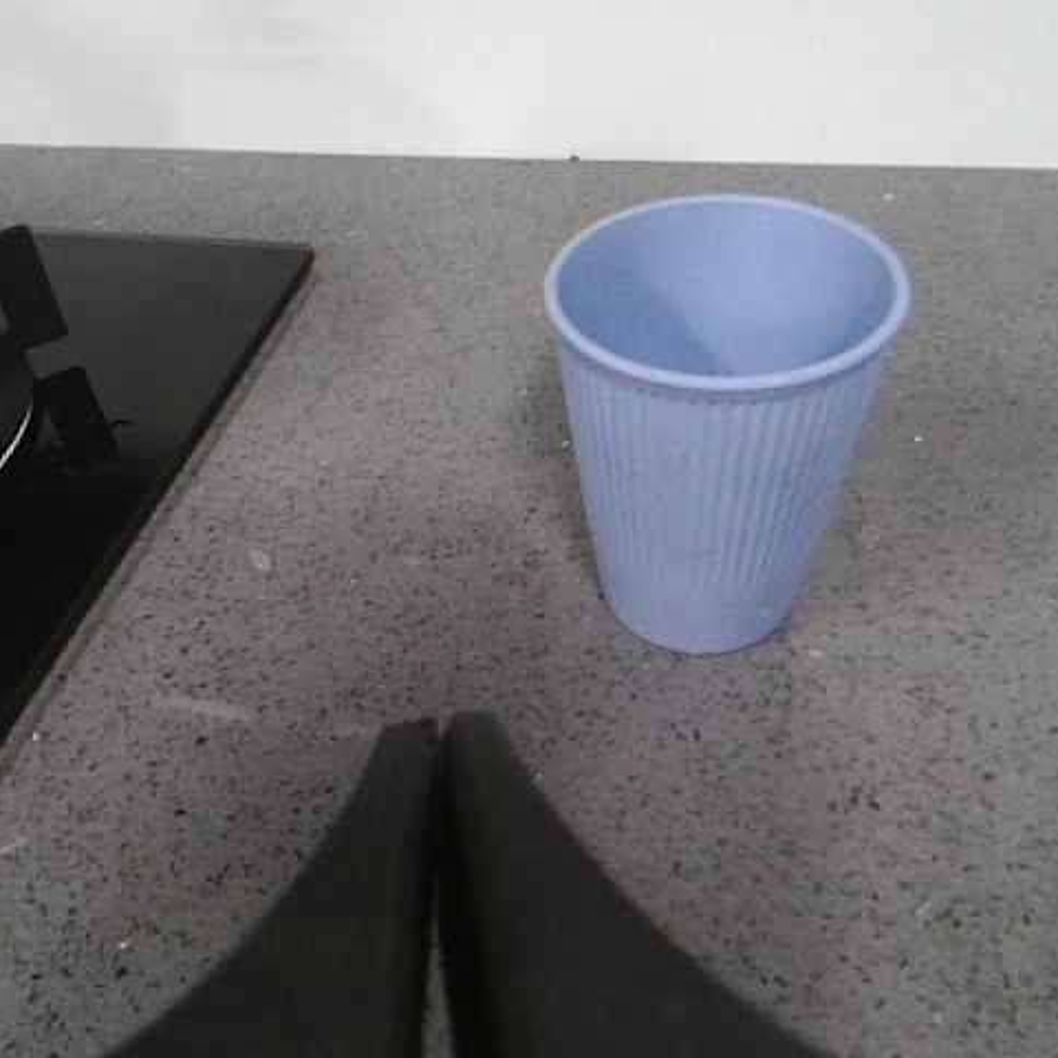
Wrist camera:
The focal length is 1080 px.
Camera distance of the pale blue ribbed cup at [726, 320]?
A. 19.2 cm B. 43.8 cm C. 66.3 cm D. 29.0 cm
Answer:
D.
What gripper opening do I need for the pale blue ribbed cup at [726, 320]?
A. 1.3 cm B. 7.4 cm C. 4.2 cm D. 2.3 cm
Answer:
B.
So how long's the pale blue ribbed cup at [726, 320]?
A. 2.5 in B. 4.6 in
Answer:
B.
